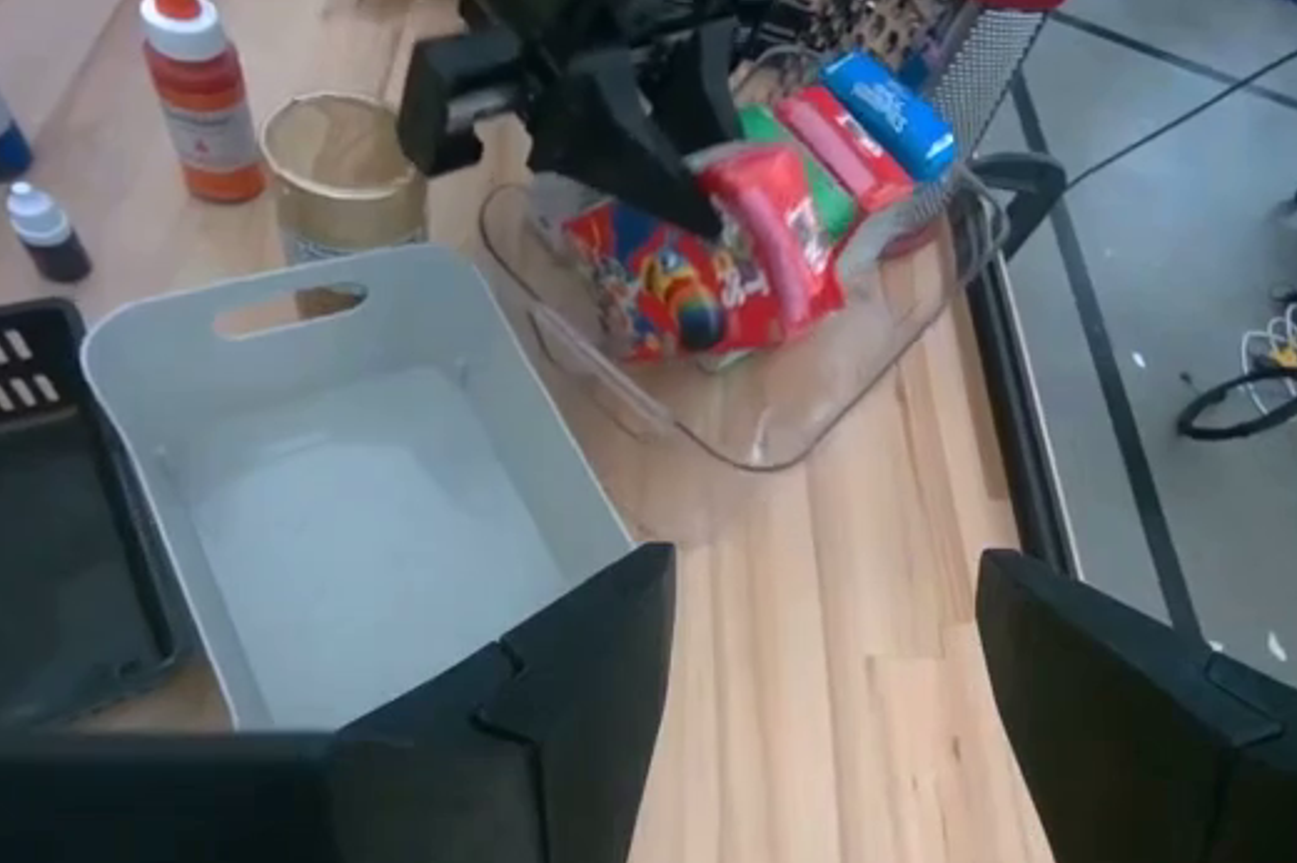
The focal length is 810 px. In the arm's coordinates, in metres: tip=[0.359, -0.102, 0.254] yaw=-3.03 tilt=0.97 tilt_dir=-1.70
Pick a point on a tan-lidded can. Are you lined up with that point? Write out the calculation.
Tan-lidded can: at (350, 183)
Where the gripper would land if lowered vertically: (569, 823)
Gap right in the image ≈ -0.128 m
Gap up in the image ≈ 0.210 m
Image right, in the arm's axes = (cos(yaw), sin(yaw)) = (cos(-3.03), sin(-3.03)) = (-0.994, -0.111)
Image up, in the arm's axes = (-sin(yaw), cos(yaw)) = (0.111, -0.994)
Move = gap right × image right + gap up × image up = -0.128 × (-0.994, -0.111) + 0.210 × (0.111, -0.994) = (0.151, -0.195) m
New position = tip + move = (0.359, -0.102) + (0.151, -0.195) = (0.510, -0.297) m
Distance to move = √(0.151² + (-0.195)²) = 0.247 m
Lined up (within 0.02 m)? 0.247 ≥ 0.02, so no
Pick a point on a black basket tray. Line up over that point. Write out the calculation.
Black basket tray: at (83, 634)
Where the gripper would land if lowered vertically: (569, 823)
Gap right in the image ≈ -0.185 m
Gap up in the image ≈ 0.053 m
Image right, in the arm's axes = (cos(yaw), sin(yaw)) = (cos(-3.03), sin(-3.03)) = (-0.994, -0.111)
Image up, in the arm's axes = (-sin(yaw), cos(yaw)) = (0.111, -0.994)
Move = gap right × image right + gap up × image up = -0.185 × (-0.994, -0.111) + 0.053 × (0.111, -0.994) = (0.190, -0.032) m
New position = tip + move = (0.359, -0.102) + (0.190, -0.032) = (0.549, -0.134) m
Distance to move = √(0.190² + (-0.032)²) = 0.193 m
Lined up before moving (within 0.02 m)? 0.193 ≥ 0.02, so no
